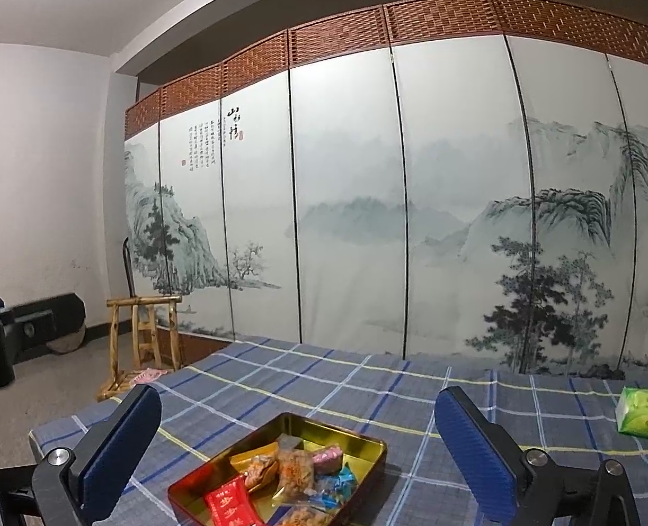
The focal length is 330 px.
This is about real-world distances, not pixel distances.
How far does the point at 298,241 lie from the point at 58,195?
2551 millimetres

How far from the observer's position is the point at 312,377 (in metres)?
0.685

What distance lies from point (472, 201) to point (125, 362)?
2.552m

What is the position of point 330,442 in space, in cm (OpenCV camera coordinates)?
(1.3, 26.0, 42.4)

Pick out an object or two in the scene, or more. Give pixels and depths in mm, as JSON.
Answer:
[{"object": "flat red packet", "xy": [236, 511], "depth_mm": 276}, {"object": "blue plaid cloth", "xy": [454, 505], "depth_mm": 294}]

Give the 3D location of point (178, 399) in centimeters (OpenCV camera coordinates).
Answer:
(-29.0, 27.3, 56.8)

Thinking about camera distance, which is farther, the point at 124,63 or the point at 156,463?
the point at 124,63

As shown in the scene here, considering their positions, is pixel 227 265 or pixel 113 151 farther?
pixel 113 151

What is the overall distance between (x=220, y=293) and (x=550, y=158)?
1735 mm

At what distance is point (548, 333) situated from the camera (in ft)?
3.264

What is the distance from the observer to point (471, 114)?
3.445ft

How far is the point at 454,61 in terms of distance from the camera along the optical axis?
1040mm

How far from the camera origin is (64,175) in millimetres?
2302

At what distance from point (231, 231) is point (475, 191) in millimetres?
1208

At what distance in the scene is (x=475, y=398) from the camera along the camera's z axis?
0.554 meters

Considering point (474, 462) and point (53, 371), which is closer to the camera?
point (474, 462)

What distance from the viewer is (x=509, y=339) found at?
1.067 meters

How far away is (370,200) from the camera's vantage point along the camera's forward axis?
4.229ft
